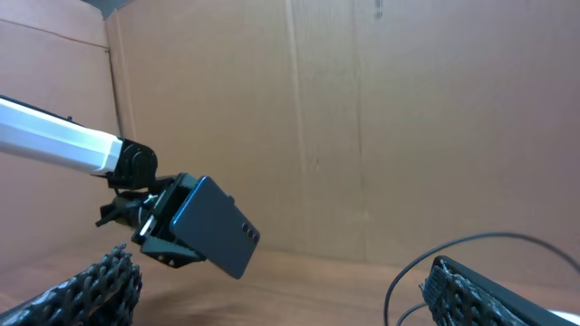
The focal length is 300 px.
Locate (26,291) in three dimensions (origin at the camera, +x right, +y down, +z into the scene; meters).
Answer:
(-0.592, 0.294, 0.663)

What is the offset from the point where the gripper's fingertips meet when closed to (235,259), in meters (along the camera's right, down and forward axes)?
(-0.070, 0.096, 0.299)

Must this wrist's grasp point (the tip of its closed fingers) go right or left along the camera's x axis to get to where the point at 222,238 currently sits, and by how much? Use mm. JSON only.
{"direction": "left", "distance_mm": 84}

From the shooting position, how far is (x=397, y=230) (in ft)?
2.011

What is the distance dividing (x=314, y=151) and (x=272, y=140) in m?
0.113

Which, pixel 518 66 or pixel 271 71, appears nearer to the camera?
pixel 518 66

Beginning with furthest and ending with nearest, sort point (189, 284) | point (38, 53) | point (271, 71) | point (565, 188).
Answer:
point (38, 53)
point (271, 71)
point (189, 284)
point (565, 188)

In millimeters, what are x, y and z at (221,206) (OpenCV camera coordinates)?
(-85, 58, 383)

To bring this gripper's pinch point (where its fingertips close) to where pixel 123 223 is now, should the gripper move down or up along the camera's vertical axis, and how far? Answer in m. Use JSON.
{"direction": "down", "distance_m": 0.057}

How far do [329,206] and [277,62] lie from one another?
35.5cm

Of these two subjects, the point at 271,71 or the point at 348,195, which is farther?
the point at 271,71

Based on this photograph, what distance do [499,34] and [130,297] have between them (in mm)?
617

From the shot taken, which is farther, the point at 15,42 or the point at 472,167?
the point at 15,42

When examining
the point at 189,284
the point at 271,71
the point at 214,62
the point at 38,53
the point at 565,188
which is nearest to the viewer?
the point at 565,188

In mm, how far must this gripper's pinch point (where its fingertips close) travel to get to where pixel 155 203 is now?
361

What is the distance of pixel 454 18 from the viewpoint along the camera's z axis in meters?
0.509

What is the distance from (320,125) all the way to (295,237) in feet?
0.934

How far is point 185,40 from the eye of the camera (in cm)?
80.9

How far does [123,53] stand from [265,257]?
0.788 metres

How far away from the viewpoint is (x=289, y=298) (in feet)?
1.788

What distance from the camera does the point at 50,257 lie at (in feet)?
2.796

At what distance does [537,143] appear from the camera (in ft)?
1.586

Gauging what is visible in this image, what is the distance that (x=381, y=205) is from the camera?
2.037ft

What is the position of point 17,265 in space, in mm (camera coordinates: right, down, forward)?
(-760, 294, 823)

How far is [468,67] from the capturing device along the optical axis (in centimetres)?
51.1

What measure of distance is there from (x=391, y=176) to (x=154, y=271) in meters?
0.595

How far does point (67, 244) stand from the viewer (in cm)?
93.7
